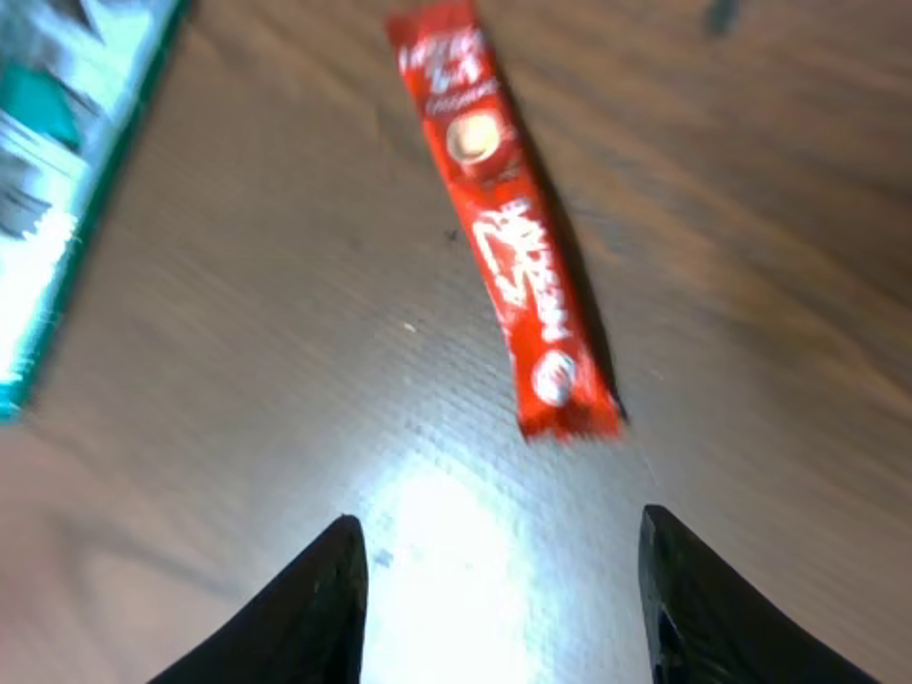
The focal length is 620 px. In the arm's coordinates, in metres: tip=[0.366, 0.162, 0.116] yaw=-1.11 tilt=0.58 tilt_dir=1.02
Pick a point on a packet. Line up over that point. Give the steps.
Packet: pixel (565, 399)
Going straight down, the gripper lands at: (609, 463)
Gap right in the image ≈ -0.015 m
Gap up in the image ≈ 0.022 m
Image right, in the arm's axes = (cos(yaw), sin(yaw)) = (cos(-1.11), sin(-1.11)) = (0.445, -0.896)
Image up, in the arm's axes = (-sin(yaw), cos(yaw)) = (0.896, 0.445)
Move = gap right * image right + gap up * image up = -0.015 * (0.445, -0.896) + 0.022 * (0.896, 0.445) = (0.013, 0.023) m
New position = tip + move = (0.366, 0.162) + (0.013, 0.023) = (0.379, 0.185) m
Length of the move = sqrt(0.013^2 + 0.023^2) = 0.026 m
Lined up already (within 0.02 m)? 0.026 >= 0.02, so no
